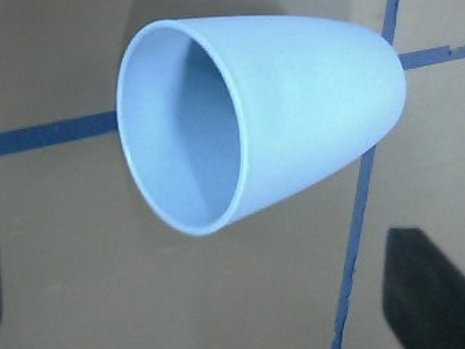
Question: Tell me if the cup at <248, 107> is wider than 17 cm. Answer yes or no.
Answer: no

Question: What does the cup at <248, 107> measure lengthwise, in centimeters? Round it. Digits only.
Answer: 11

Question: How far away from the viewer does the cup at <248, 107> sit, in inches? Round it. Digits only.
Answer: 8

